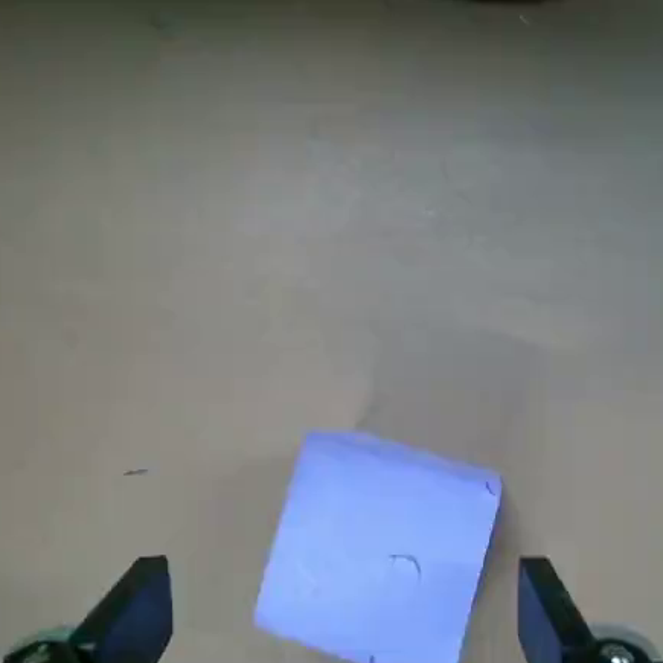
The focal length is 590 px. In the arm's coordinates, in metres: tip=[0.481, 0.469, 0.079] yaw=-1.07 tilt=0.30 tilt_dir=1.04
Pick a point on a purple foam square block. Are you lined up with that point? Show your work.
Purple foam square block: at (383, 557)
Where the gripper would land: (362, 550)
Offset right in the picture ≈ 0.007 m
Offset up in the picture ≈ -0.002 m
Picture right, in the arm's axes = (cos(yaw), sin(yaw)) = (cos(-1.07), sin(-1.07)) = (0.480, -0.877)
Picture up, in the arm's axes = (-sin(yaw), cos(yaw)) = (0.877, 0.480)
Move = offset right * picture right + offset up * picture up = 0.007 * (0.480, -0.877) + (-0.002) * (0.877, 0.480) = (0.002, -0.007) m
New position = tip + move = (0.481, 0.469) + (0.002, -0.007) = (0.483, 0.462) m
Distance to move = sqrt(0.002^2 + (-0.007)^2) = 0.007 m
Lined up (within 0.02 m)? 0.007 < 0.02, so yes
